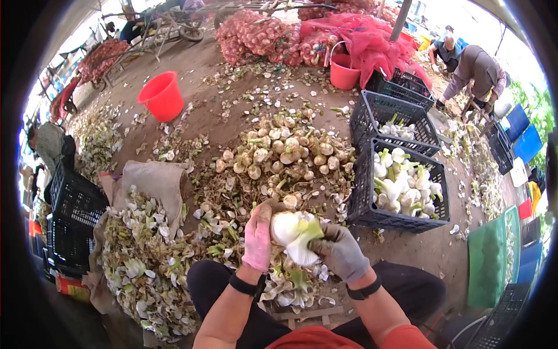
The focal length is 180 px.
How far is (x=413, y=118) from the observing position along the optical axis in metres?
0.887

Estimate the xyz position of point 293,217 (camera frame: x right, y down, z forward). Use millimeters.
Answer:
(7, 80, 308)

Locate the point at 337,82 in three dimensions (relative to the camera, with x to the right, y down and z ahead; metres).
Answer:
(0.342, -0.639, 1.127)

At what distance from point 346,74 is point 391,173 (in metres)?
0.750

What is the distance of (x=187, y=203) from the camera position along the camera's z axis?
2.489ft

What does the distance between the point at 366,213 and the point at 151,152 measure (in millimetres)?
1225

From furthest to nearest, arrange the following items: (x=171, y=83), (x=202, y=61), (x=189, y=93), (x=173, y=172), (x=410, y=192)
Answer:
(x=202, y=61) > (x=189, y=93) > (x=171, y=83) > (x=173, y=172) > (x=410, y=192)

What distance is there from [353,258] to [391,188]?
0.387 meters

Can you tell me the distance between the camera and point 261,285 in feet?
0.973

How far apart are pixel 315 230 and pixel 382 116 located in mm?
936

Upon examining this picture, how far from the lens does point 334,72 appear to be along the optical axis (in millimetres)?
1052

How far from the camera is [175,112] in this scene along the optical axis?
3.162 ft

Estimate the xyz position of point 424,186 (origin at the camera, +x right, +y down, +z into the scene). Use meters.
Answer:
(0.571, 0.062, 0.591)

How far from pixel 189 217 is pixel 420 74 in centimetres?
189.2

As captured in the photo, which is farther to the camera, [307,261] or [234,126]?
[234,126]

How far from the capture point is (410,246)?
0.689m

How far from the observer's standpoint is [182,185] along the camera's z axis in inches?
31.15

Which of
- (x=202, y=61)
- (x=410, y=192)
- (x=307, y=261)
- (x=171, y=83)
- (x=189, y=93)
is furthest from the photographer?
(x=202, y=61)

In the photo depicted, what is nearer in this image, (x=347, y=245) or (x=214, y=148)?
(x=347, y=245)

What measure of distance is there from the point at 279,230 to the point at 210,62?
5.397 ft

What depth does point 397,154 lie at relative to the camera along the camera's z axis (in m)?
0.610

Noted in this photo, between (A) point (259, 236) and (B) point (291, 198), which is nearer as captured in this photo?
(A) point (259, 236)

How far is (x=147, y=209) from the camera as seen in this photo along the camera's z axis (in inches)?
26.63
